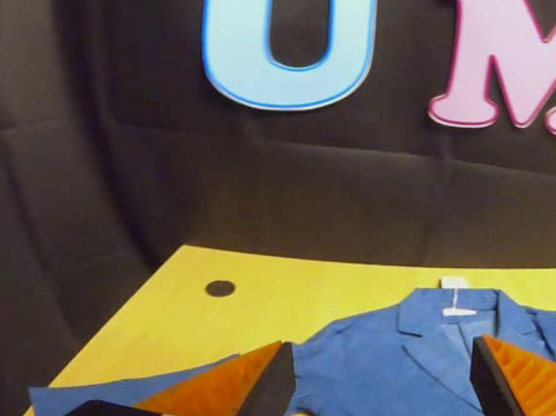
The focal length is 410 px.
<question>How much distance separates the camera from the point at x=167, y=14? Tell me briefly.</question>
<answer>The depth of the point at x=167, y=14 is 0.614 m.</answer>
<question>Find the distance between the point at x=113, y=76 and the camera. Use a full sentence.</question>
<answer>The z-distance from the camera to the point at x=113, y=76 is 0.681 m.</answer>
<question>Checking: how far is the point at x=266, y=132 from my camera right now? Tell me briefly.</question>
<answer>The scene depth at the point at x=266, y=132 is 0.676 m.</answer>
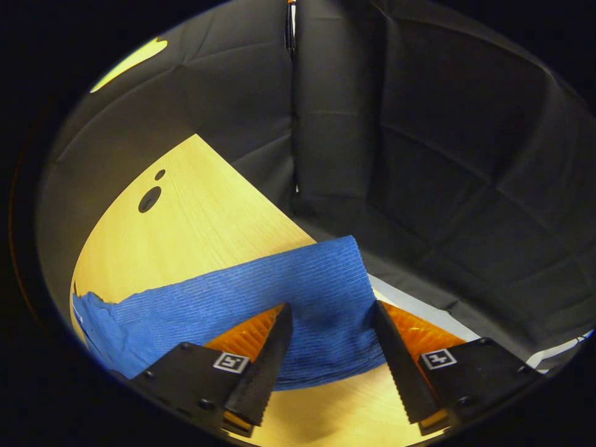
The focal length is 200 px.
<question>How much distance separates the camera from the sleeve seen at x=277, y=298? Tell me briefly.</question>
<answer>The depth of the sleeve seen at x=277, y=298 is 0.136 m.</answer>
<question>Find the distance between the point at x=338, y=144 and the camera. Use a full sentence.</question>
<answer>The z-distance from the camera to the point at x=338, y=144 is 0.488 m.</answer>
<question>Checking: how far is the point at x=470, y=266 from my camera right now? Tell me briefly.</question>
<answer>The scene depth at the point at x=470, y=266 is 0.355 m.</answer>
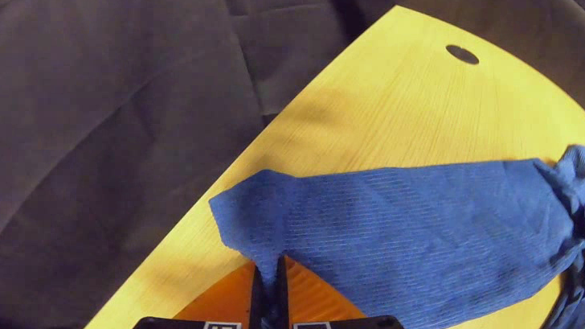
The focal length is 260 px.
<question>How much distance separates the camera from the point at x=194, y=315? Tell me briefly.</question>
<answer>The depth of the point at x=194, y=315 is 0.075 m.</answer>
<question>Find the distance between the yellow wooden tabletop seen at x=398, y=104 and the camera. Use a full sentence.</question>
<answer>The z-distance from the camera to the yellow wooden tabletop seen at x=398, y=104 is 0.205 m.</answer>
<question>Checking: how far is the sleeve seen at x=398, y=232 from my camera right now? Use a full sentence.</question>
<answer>The scene depth at the sleeve seen at x=398, y=232 is 0.140 m.</answer>
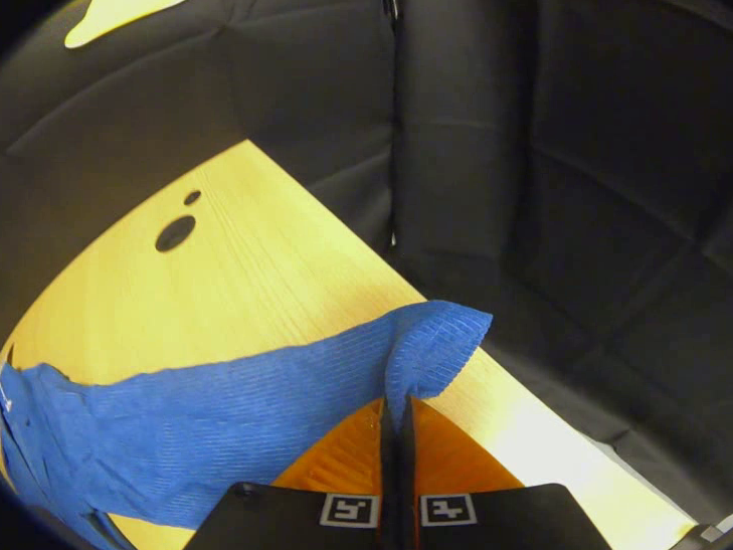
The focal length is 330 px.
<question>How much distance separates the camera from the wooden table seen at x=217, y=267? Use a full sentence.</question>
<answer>The depth of the wooden table seen at x=217, y=267 is 0.233 m.</answer>
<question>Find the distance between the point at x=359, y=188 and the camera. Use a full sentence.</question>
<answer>The z-distance from the camera to the point at x=359, y=188 is 0.640 m.</answer>
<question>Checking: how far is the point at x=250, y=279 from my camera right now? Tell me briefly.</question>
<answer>The scene depth at the point at x=250, y=279 is 0.218 m.</answer>
